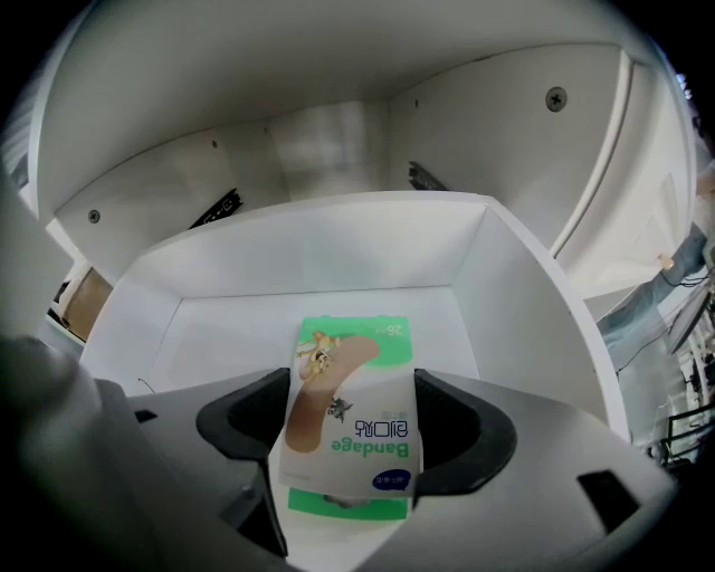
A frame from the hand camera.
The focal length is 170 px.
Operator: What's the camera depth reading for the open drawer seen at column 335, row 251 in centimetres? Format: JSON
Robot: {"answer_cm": 11.1}
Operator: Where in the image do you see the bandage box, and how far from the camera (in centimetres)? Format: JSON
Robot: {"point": [350, 436], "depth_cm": 8.3}
